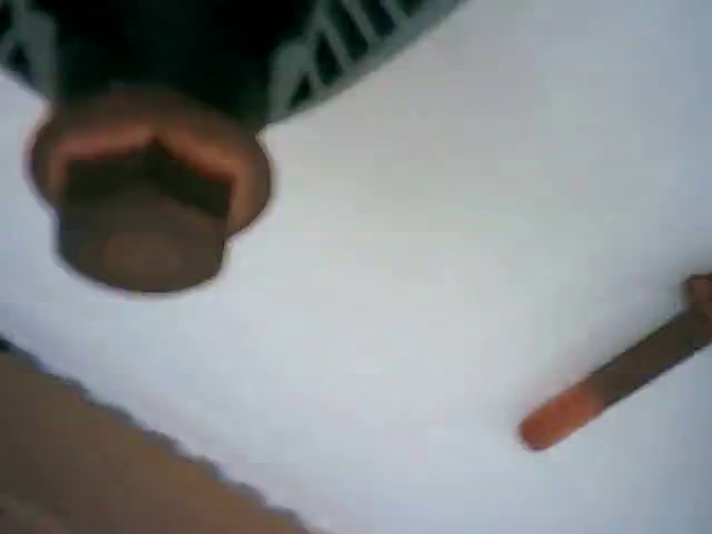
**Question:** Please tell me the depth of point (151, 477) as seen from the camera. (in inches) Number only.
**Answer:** 8.6

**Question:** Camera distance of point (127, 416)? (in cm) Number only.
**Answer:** 23.8

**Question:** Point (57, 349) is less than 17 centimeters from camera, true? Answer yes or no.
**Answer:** No

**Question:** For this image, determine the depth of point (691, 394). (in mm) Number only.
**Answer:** 283

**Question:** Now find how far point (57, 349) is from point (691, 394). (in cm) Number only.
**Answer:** 34.2

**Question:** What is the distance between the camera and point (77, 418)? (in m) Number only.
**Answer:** 0.233

